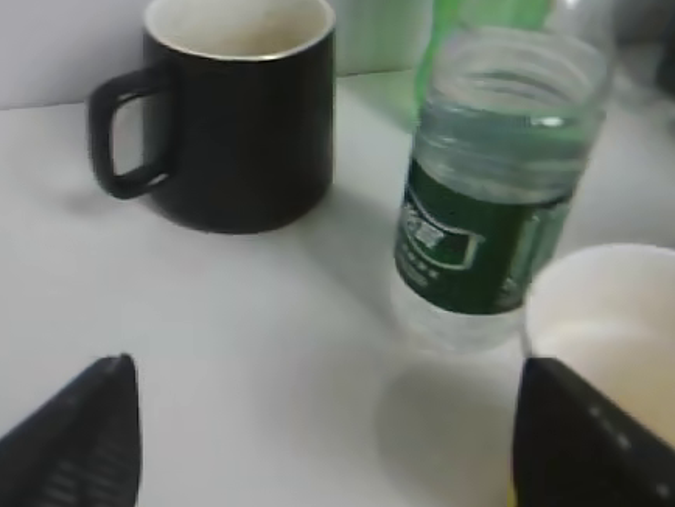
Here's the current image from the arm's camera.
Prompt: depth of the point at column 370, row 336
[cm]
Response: Approximately 29.7 cm

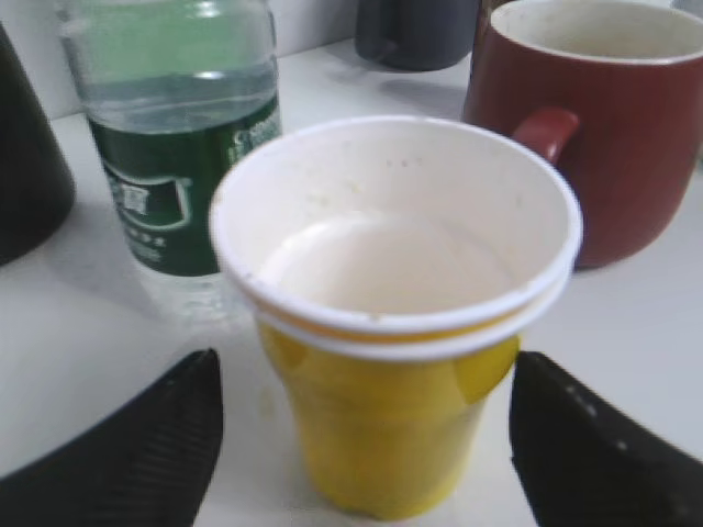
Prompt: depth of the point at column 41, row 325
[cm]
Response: Approximately 19.3 cm

